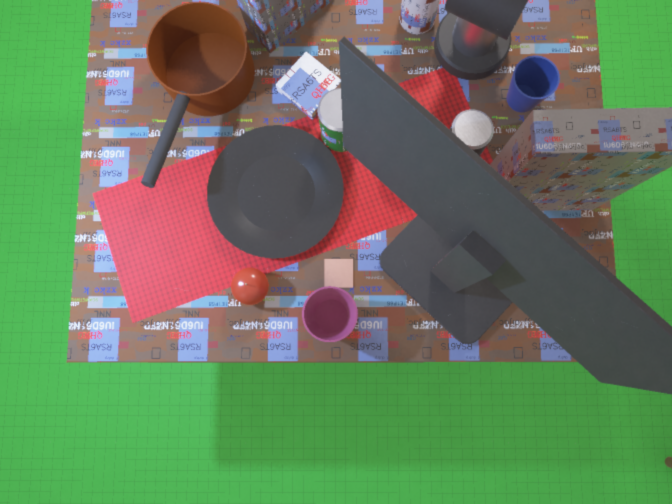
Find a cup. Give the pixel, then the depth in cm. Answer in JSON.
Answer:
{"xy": [532, 83], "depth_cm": 101.9}

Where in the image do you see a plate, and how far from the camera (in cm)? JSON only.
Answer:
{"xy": [275, 191], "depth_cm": 101.4}

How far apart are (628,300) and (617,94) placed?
1355mm

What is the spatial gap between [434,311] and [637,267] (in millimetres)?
912

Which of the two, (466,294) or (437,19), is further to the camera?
(437,19)

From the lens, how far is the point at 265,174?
1.019 m

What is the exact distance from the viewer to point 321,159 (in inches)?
39.79

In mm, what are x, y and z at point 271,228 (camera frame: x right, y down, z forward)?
(-113, -41, 1004)

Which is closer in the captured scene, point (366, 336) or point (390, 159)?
point (390, 159)

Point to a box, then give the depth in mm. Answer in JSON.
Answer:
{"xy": [594, 153], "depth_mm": 691}

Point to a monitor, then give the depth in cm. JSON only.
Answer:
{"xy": [508, 240], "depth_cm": 65.0}

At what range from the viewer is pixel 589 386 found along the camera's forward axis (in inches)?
60.56

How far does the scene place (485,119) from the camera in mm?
901

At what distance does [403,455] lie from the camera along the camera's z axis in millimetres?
1525

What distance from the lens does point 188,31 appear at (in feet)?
3.428

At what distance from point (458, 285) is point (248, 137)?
0.447 metres

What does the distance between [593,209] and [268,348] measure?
0.614 m

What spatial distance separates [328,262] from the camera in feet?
3.262

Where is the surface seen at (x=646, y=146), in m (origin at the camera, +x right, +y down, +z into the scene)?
(0.374, -0.127, 0.687)

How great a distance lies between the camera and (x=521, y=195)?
54.4 cm
